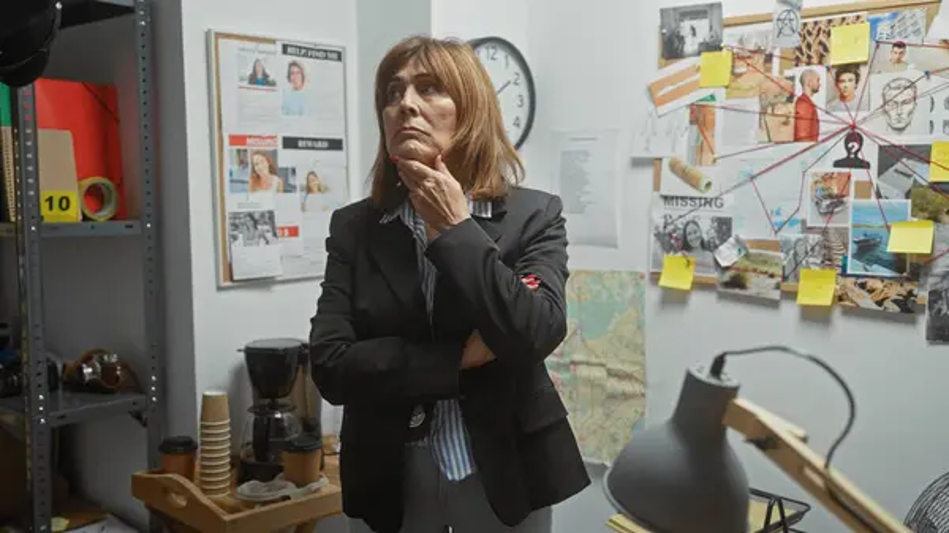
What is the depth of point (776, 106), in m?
2.24
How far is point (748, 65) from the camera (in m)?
2.28
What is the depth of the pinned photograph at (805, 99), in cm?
218.9
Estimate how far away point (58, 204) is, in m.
2.02
